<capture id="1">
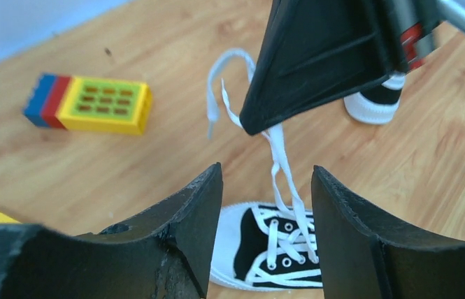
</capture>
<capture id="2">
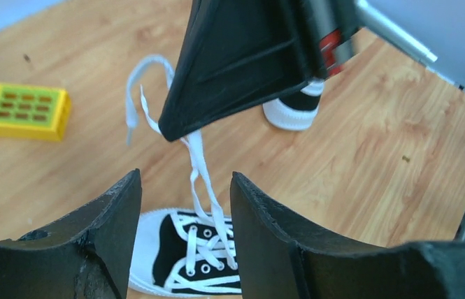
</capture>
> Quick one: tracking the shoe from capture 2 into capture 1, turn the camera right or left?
right
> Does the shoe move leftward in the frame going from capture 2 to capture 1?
no
